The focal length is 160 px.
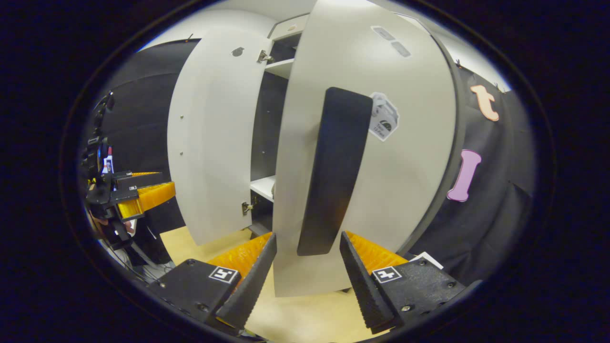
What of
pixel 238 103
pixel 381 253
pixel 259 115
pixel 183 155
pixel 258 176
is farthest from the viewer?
pixel 258 176

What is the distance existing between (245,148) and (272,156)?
0.14m

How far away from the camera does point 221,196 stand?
415mm

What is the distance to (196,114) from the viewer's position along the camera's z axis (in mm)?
267

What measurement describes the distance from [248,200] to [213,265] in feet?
1.57

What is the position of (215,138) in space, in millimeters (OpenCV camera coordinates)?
(-241, -111, 340)

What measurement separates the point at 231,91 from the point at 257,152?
247 mm

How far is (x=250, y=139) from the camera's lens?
0.44 meters

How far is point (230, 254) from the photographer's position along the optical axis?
9.5cm

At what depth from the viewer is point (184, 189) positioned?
30.3cm

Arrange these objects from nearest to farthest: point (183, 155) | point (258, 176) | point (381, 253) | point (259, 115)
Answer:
point (381, 253)
point (183, 155)
point (259, 115)
point (258, 176)

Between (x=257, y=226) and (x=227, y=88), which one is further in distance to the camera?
(x=257, y=226)

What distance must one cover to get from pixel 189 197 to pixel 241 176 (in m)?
0.19

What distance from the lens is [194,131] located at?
28.2 centimetres

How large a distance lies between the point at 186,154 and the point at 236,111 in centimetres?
19.0

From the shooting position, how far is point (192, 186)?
32.5 cm

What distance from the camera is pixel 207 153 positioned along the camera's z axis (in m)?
0.34

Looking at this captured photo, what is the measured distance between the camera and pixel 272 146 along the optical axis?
0.55 meters

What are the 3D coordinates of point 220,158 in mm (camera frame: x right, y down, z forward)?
(-239, -54, 377)

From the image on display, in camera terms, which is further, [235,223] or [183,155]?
[235,223]

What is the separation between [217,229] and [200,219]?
8.5 cm

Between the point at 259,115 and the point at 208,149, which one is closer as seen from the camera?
the point at 208,149

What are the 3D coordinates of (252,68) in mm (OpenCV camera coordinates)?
(-158, -359, 323)
